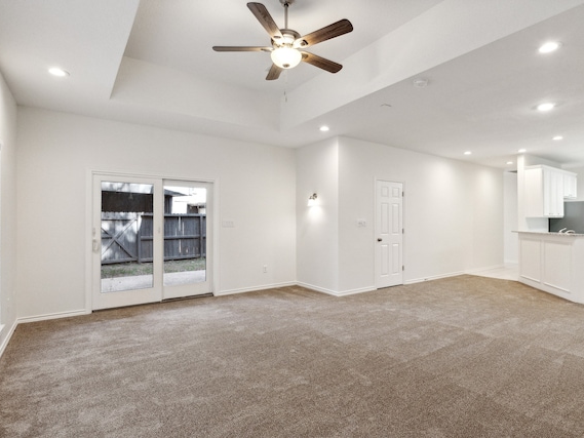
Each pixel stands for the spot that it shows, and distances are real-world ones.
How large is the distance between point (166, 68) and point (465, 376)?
15.2ft

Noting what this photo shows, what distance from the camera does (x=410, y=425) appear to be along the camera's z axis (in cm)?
193

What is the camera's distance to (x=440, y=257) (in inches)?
269

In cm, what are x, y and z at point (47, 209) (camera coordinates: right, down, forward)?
(-310, -12, 425)

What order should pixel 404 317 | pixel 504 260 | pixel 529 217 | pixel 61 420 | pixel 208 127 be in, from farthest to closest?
pixel 504 260, pixel 529 217, pixel 208 127, pixel 404 317, pixel 61 420

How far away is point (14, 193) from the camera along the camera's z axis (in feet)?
13.0

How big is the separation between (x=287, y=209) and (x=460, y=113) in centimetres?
329

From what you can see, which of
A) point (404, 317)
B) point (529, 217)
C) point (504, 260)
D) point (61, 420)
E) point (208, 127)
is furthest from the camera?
point (504, 260)

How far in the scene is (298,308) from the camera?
180 inches

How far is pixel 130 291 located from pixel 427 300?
444 centimetres

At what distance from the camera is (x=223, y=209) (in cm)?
548

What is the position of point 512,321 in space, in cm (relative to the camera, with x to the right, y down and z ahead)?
(269, 125, 384)

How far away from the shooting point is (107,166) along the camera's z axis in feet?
15.1

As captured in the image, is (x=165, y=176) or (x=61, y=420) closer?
(x=61, y=420)

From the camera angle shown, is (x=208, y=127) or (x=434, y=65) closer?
(x=434, y=65)

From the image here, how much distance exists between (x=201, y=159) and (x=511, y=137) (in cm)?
521

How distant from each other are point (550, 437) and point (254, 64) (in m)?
4.32

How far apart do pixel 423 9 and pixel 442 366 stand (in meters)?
3.18

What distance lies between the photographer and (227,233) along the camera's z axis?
18.1 feet

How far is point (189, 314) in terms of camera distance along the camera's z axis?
14.2ft

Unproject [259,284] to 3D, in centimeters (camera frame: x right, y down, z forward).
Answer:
(-58, 118, 584)

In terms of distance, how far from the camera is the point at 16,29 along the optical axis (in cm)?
259

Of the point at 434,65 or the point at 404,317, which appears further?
the point at 404,317
